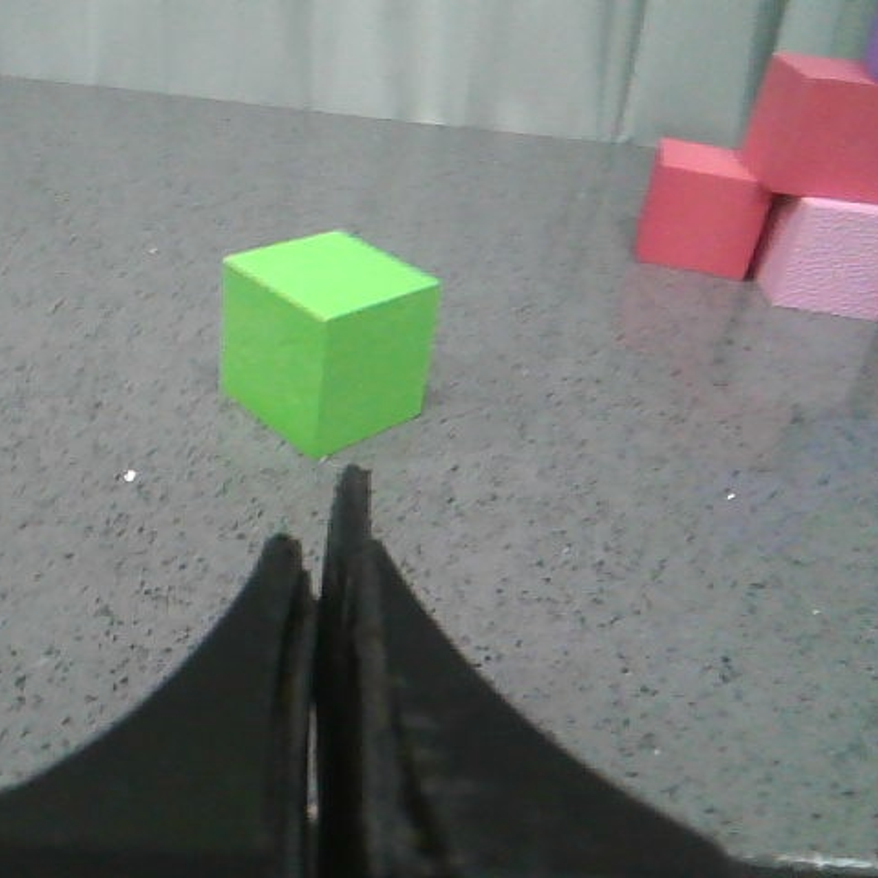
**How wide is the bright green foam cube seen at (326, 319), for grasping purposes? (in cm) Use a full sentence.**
A gripper closing on the bright green foam cube seen at (326, 319) needs an opening of about 8.1 centimetres.

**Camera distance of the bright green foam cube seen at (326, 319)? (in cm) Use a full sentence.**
The bright green foam cube seen at (326, 319) is at a depth of 30.7 centimetres.

